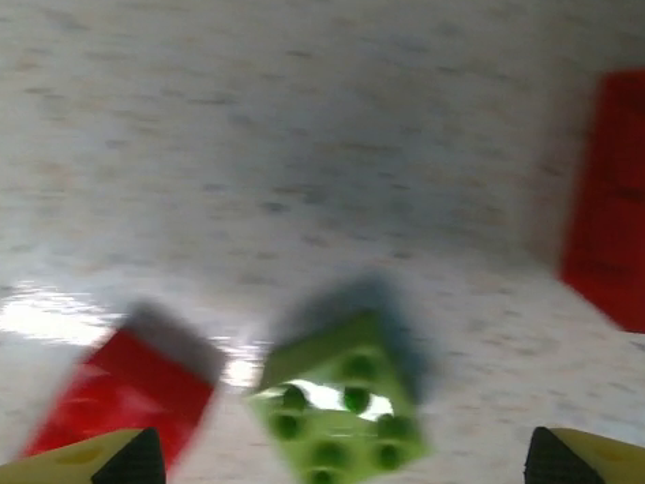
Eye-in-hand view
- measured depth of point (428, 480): 142 mm
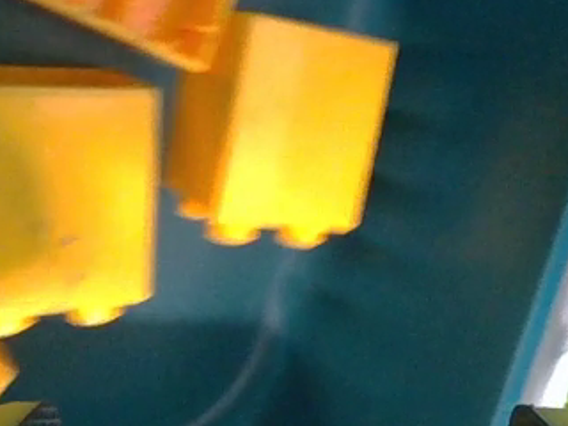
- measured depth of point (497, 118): 136 mm
